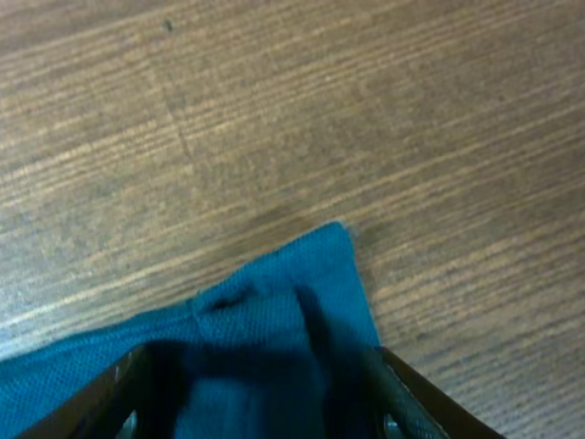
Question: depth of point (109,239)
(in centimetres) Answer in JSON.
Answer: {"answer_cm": 11.2}

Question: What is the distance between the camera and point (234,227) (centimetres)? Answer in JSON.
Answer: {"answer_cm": 11.5}

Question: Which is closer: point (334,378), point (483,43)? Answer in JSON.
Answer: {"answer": "point (334,378)"}

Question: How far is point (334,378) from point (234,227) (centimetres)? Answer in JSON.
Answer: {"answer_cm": 4.9}

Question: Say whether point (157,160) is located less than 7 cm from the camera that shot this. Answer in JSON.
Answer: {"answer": false}

